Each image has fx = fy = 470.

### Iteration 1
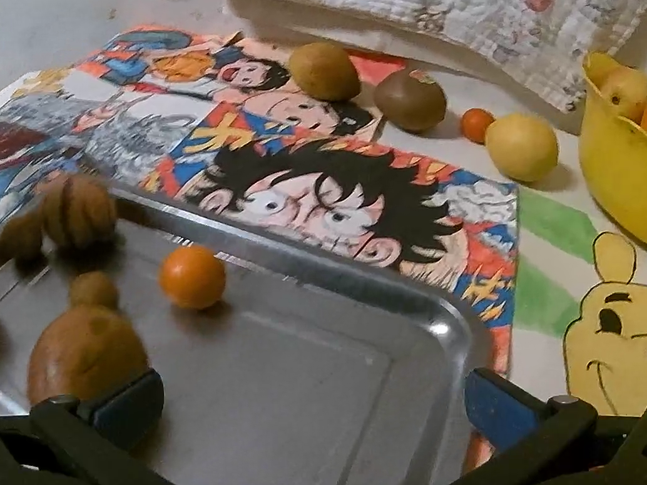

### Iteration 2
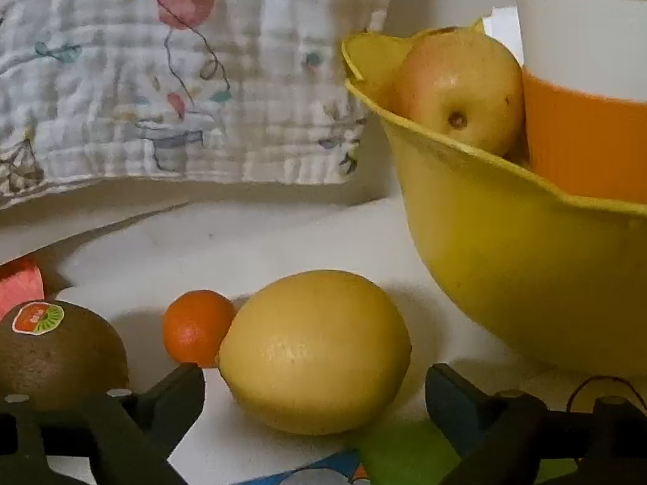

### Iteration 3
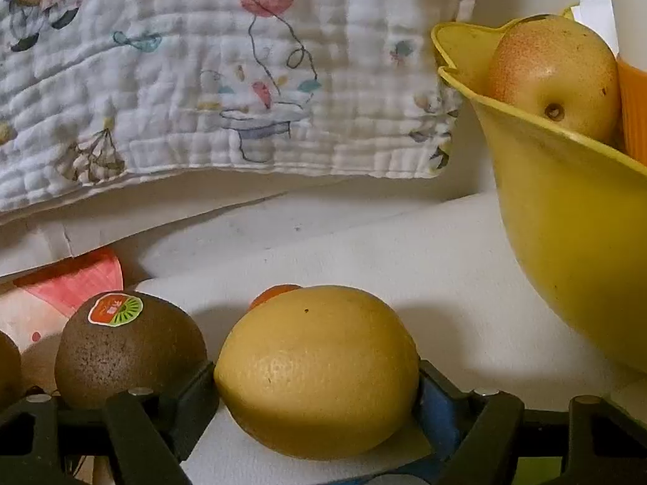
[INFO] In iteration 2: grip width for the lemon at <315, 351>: 6.1 centimeters
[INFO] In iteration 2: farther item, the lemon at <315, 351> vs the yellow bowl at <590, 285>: the lemon
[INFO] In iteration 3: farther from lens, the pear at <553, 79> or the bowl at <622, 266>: the pear
